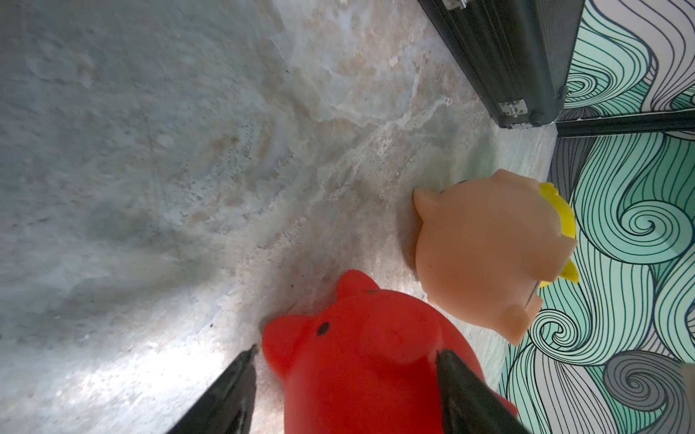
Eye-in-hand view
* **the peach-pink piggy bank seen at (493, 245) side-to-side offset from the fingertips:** 4.1 inches to the right.
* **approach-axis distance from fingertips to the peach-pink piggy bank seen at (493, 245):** 3.1 inches.
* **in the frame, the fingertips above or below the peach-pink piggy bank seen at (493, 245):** Below.
